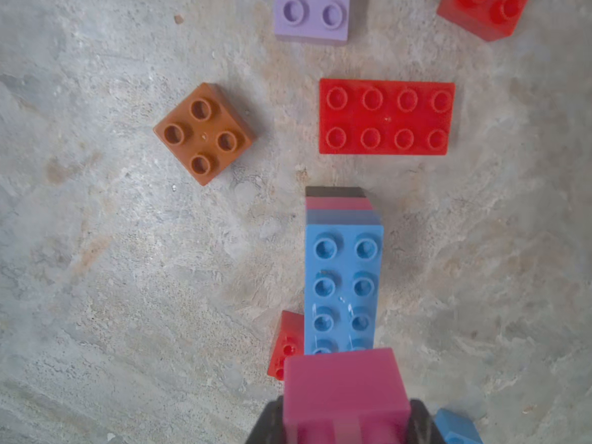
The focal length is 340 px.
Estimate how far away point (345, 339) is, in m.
0.15
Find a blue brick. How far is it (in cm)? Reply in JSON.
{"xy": [344, 235], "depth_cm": 13.8}
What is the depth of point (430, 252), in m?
0.21
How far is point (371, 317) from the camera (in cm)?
14.9
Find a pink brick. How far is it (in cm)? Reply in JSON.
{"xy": [347, 404], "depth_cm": 8.4}
